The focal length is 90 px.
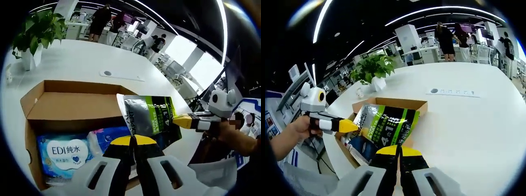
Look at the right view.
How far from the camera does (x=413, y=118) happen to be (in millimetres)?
129

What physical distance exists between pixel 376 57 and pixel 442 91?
20.36 inches

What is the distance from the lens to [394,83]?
0.710 meters

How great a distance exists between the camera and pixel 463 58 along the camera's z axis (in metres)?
1.748

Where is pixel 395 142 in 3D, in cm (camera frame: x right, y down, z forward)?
(-0.5, 5.7, 12.6)

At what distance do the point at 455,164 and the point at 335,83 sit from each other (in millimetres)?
7022

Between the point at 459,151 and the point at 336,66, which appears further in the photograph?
the point at 336,66

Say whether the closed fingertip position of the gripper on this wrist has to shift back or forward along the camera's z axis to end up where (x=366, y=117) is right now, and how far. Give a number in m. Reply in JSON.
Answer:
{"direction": "forward", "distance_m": 0.058}

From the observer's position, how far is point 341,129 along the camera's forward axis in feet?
0.515

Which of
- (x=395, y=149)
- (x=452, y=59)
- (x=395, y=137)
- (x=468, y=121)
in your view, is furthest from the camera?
(x=452, y=59)

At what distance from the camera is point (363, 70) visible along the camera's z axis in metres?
0.552

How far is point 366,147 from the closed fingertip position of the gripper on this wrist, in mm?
91

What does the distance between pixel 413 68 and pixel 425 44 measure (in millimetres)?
4679

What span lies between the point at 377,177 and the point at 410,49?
227.31 inches

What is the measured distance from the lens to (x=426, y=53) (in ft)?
8.292

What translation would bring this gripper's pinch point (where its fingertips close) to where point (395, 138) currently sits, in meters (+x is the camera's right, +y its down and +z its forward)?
(-0.016, -0.003, 0.001)

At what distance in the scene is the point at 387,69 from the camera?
0.594m

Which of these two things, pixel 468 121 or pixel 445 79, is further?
pixel 445 79

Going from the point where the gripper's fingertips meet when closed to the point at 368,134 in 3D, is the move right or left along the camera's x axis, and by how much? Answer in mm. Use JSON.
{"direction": "left", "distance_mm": 75}

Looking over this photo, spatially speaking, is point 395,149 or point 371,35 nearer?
point 395,149

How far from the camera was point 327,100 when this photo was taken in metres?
1.903

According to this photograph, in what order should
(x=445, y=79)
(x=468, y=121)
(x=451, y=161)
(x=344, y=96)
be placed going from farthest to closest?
1. (x=344, y=96)
2. (x=445, y=79)
3. (x=468, y=121)
4. (x=451, y=161)

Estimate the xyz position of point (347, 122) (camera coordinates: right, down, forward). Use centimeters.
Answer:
(-11.5, 3.9, 16.8)

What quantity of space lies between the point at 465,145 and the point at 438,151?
0.088m

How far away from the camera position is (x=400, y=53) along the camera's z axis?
497.5 cm

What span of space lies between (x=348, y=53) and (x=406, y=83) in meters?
6.377

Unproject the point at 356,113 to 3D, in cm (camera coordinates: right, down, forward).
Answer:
(-19.1, 3.8, 35.8)
